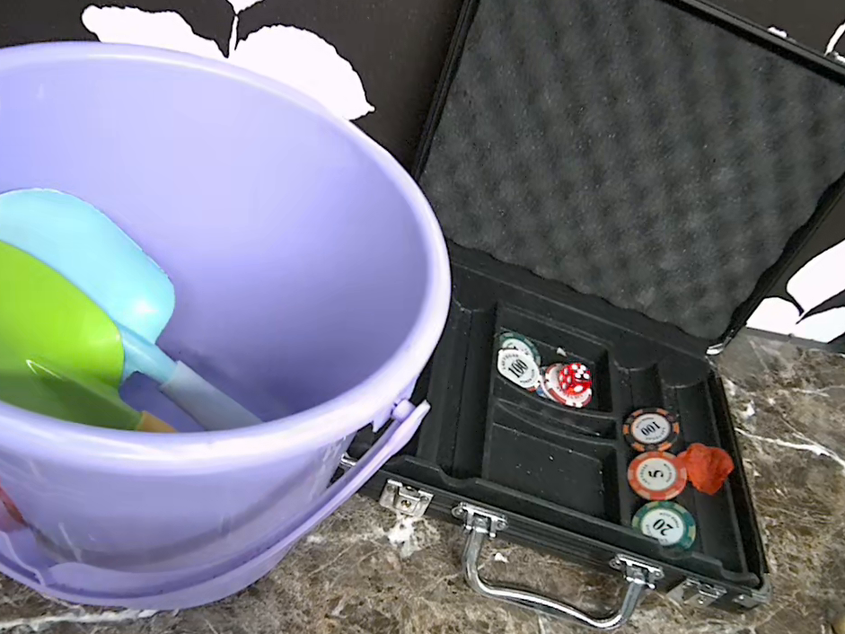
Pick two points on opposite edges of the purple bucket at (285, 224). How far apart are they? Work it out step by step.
True size ≈ 21.5 cm
Edge pixels: (2, 49), (289, 547)
Size in pixels = √((289 − 2)² + (547 − 49)²) = 575 px
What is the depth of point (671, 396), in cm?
52.1
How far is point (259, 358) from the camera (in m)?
0.377
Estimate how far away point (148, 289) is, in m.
0.291
